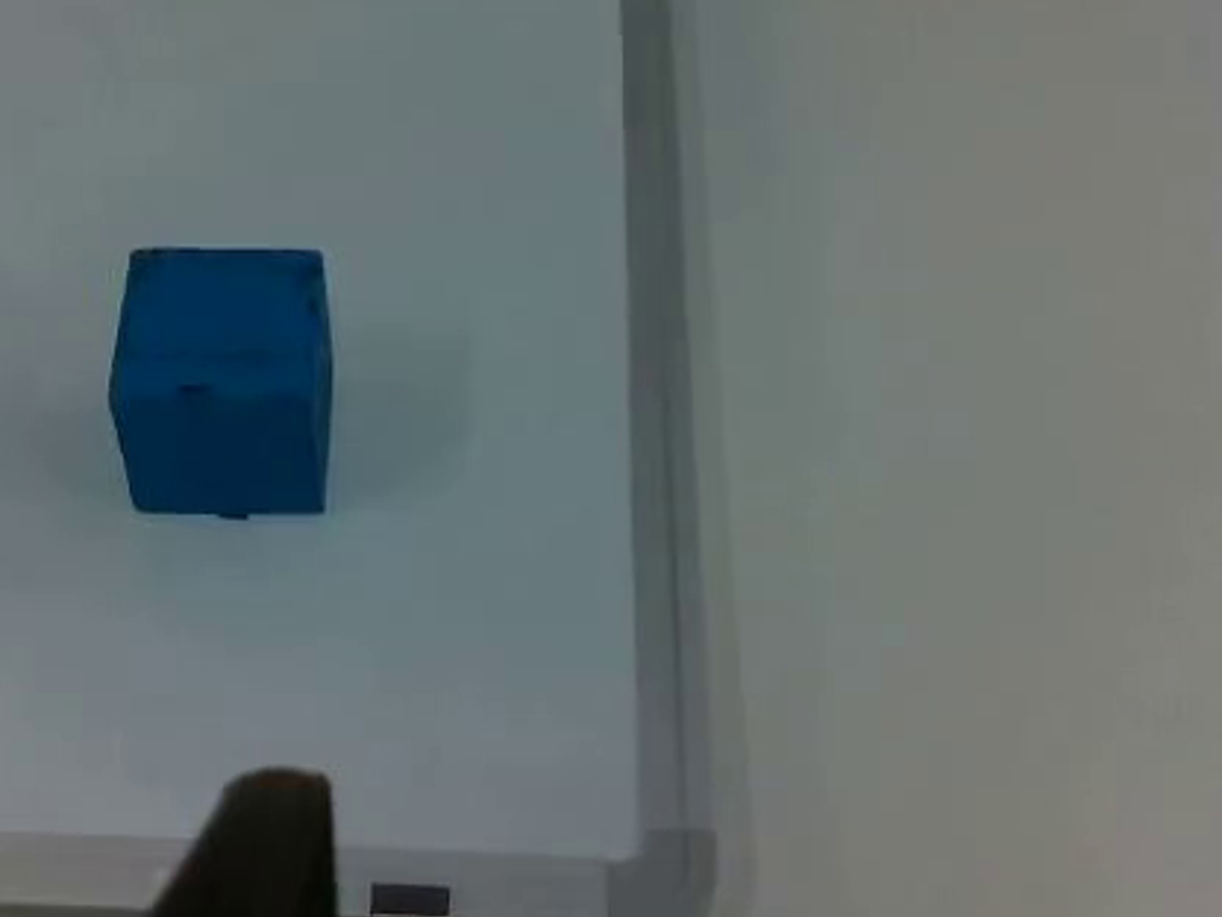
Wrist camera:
Which side edge of the image is the blue cube at [224, 336] close to, right or left?
(A) right
(B) left
Answer: (B)
Would the blue cube at [224, 336] be cut away before the middle if you cropped the photo bit by bit from its right side?
(A) yes
(B) no
Answer: (B)
